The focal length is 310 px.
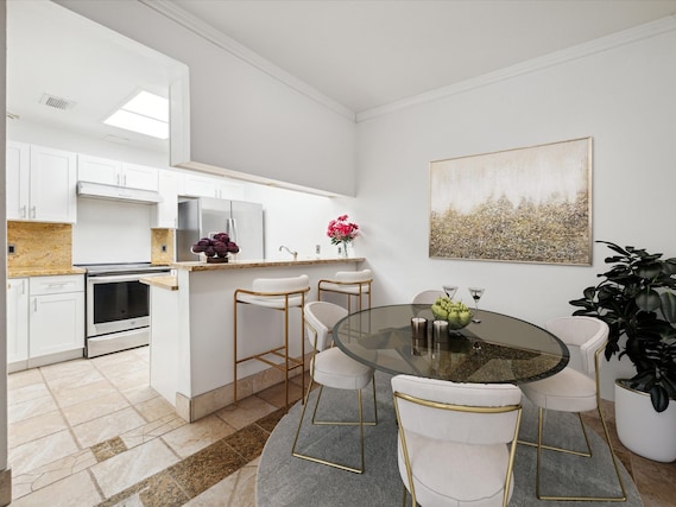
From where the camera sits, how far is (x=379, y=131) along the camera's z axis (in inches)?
146

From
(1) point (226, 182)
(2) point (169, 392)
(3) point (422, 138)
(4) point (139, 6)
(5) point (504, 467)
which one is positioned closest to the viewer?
(5) point (504, 467)

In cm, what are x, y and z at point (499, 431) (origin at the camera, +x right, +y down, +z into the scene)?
(52, 57, 97)

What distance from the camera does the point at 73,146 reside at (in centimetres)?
403

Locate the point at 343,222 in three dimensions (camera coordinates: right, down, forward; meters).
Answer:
(0.08, -0.37, 3.67)

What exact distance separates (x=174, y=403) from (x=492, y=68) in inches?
159

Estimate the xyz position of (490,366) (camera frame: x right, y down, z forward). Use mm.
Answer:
(701, 517, 1378)

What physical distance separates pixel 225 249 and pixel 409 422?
2036mm

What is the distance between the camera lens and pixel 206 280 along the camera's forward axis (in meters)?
2.41

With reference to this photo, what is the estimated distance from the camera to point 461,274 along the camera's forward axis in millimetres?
3073

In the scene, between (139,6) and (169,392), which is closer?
(139,6)

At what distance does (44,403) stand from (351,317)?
266cm

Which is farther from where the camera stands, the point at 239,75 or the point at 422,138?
the point at 422,138

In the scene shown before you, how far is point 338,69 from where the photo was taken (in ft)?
9.56

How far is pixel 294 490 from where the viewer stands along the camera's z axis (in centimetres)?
161

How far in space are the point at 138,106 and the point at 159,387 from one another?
284 centimetres

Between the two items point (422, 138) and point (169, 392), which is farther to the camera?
point (422, 138)

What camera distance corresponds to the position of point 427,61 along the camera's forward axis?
273cm

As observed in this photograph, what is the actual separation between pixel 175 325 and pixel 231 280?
0.54m

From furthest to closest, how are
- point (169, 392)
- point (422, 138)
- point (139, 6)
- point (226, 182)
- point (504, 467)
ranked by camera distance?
point (226, 182)
point (422, 138)
point (169, 392)
point (139, 6)
point (504, 467)

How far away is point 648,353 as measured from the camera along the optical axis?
192 centimetres

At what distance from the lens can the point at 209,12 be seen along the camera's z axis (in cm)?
222

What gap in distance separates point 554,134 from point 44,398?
4.90 metres
